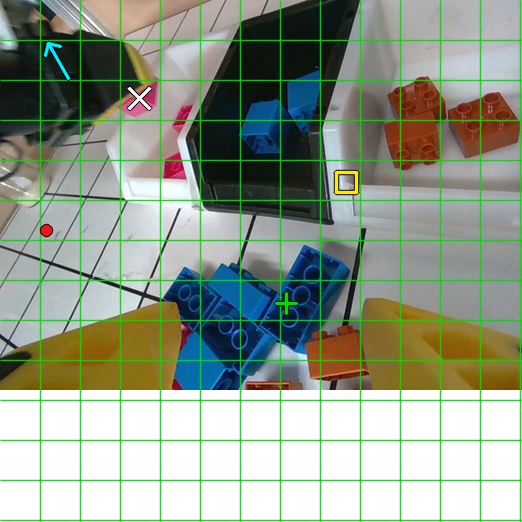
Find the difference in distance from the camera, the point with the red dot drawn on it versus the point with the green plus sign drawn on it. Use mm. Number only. 256
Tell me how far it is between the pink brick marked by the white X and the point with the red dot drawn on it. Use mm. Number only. 323
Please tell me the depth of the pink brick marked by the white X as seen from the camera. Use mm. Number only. 281
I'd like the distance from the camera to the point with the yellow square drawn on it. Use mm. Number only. 206
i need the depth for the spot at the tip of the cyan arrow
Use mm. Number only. 212
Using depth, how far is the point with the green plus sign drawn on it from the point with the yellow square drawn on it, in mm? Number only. 92
